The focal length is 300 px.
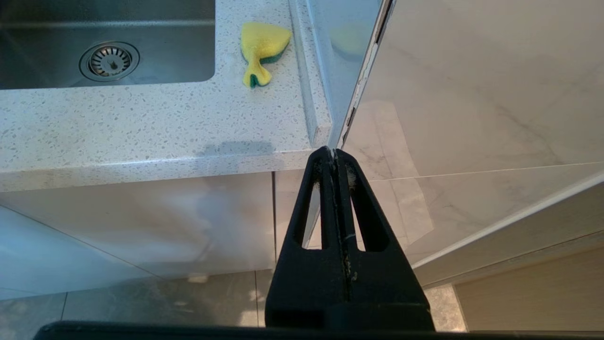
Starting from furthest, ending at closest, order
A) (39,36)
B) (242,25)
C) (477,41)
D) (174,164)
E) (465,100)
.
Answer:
(39,36), (242,25), (174,164), (465,100), (477,41)

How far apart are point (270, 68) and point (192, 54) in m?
0.36

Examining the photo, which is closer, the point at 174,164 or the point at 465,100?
the point at 465,100

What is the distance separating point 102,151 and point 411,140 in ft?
0.95

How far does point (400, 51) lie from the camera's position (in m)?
0.19

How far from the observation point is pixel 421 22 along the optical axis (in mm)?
168

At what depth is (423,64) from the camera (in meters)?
0.20

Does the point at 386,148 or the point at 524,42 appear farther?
the point at 386,148

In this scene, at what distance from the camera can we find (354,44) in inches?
8.14

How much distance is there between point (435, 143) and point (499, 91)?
7.2 centimetres

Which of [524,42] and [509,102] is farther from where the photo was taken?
[509,102]

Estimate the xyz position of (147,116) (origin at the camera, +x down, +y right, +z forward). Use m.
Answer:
(-0.057, -0.159, 0.311)

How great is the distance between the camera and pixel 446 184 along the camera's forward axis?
14.71 inches

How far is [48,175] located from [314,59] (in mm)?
277

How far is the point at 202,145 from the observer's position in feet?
0.99

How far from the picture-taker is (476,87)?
0.22 m

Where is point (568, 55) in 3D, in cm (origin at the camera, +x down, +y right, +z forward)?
(-7.7, 17.3, 19.7)

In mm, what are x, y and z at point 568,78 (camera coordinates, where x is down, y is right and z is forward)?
(-68, 191, 217)

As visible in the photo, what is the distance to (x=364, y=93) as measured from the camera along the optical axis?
0.718 ft

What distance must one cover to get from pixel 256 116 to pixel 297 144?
0.05 metres

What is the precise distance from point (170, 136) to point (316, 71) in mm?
159

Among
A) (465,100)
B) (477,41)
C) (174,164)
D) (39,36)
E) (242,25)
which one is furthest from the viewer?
(39,36)

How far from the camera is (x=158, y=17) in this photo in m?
0.67
